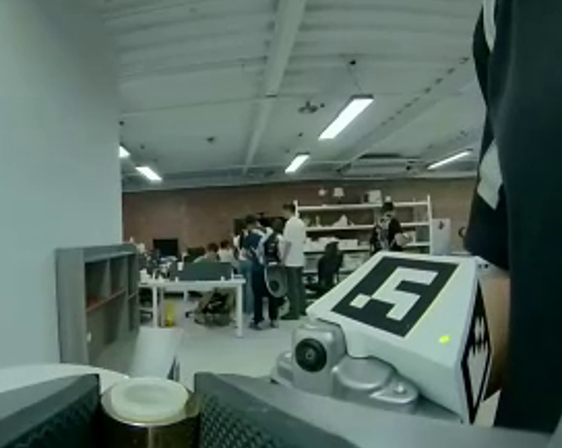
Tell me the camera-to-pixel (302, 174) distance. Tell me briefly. About 5.49 m from the camera.
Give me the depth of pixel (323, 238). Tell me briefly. Close to 5.56 m.
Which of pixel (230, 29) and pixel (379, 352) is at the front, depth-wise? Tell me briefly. Pixel (379, 352) sits closer.
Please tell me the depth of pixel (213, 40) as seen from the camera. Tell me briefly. Close to 2.41 m.
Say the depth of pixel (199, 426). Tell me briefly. Looks like 0.10 m.
